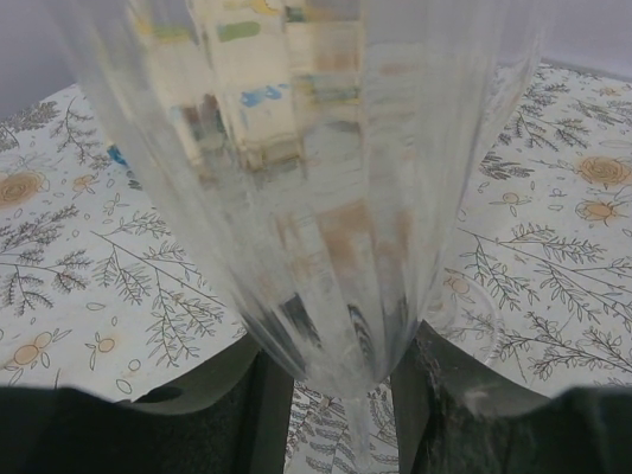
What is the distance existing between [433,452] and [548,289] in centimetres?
17.6

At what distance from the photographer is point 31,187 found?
1.138ft

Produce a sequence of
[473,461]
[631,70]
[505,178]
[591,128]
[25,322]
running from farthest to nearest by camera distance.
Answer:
[631,70]
[591,128]
[505,178]
[25,322]
[473,461]

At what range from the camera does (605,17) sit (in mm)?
355

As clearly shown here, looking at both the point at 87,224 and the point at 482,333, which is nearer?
the point at 482,333

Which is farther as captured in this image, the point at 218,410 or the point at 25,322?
the point at 25,322

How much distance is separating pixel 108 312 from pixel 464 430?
23.8 centimetres

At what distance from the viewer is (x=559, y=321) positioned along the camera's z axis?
0.692 ft

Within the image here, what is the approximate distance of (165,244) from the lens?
0.29 m

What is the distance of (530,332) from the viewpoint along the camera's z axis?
0.21 m

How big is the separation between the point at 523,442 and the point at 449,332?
0.18 metres

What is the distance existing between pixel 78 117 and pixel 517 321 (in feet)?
1.26

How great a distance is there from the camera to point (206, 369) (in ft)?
0.30

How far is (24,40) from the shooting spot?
1.522 feet

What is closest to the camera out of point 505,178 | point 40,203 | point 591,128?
point 505,178

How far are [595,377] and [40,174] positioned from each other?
38.1 centimetres

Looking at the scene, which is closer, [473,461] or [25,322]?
[473,461]

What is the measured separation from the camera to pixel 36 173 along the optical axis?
0.36 meters

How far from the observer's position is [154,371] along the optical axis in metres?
0.23

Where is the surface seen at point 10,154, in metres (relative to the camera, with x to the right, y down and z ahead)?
(-0.243, -0.065, 0.384)

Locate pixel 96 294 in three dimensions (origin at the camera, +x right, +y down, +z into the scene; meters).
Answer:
(-0.122, 0.032, 0.266)

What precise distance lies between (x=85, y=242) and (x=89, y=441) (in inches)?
11.35

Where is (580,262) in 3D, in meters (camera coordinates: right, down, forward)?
(0.138, 0.013, 0.233)
